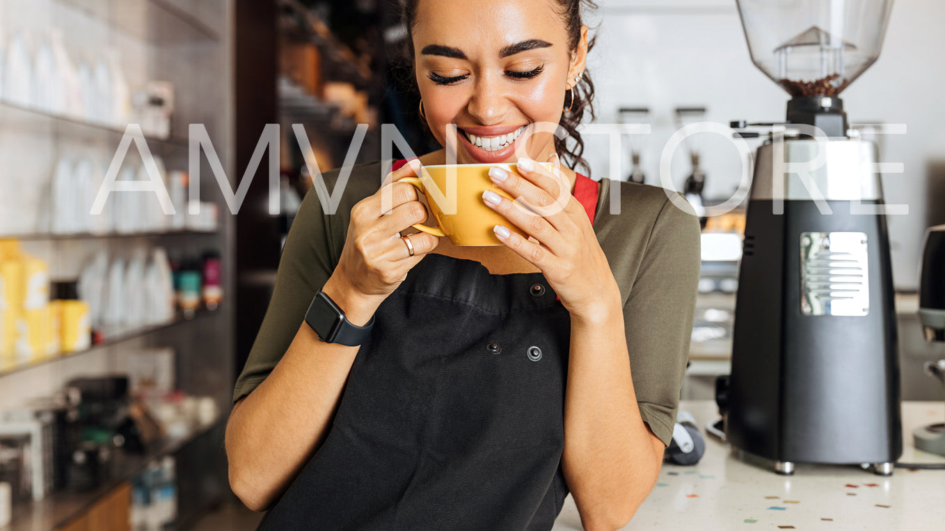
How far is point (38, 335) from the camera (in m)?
2.19
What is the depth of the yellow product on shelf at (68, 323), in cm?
237.3
